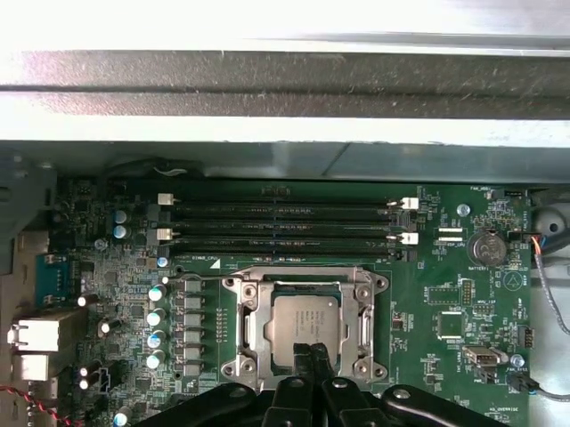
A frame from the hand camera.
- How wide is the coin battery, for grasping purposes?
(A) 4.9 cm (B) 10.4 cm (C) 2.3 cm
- C
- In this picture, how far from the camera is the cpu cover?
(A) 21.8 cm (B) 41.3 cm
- A
